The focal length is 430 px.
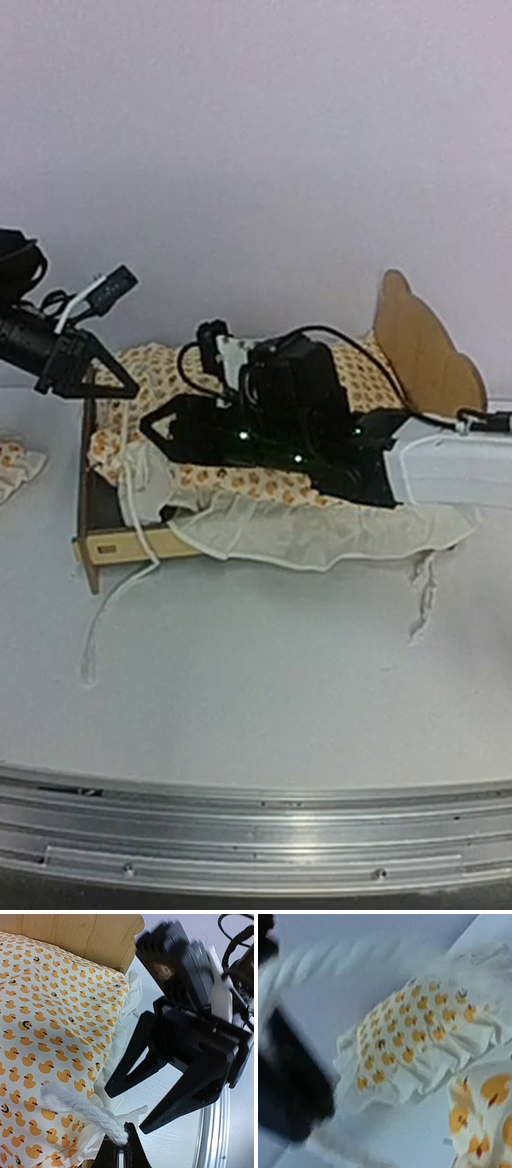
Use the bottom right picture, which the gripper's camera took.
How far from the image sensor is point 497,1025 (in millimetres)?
428

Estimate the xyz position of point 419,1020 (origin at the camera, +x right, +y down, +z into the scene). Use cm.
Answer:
(3.8, -2.3, 47.3)

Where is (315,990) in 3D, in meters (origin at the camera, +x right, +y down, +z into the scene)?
(-0.091, -0.066, 0.558)

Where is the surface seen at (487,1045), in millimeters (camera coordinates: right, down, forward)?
(107, 4, 437)

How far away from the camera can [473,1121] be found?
0.182 meters

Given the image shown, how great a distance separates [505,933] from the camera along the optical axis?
565 millimetres

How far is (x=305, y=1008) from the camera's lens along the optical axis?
0.558 m

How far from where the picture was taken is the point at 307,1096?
0.089m

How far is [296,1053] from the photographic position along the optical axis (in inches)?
3.48

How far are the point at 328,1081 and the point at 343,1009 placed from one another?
1.637 ft

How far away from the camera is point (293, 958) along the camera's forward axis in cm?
8.3

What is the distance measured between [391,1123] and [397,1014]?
0.126 meters

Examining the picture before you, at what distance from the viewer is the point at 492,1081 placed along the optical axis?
18.1 cm

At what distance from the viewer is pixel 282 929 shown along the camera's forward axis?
1.684 feet

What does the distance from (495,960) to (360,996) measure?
0.634ft
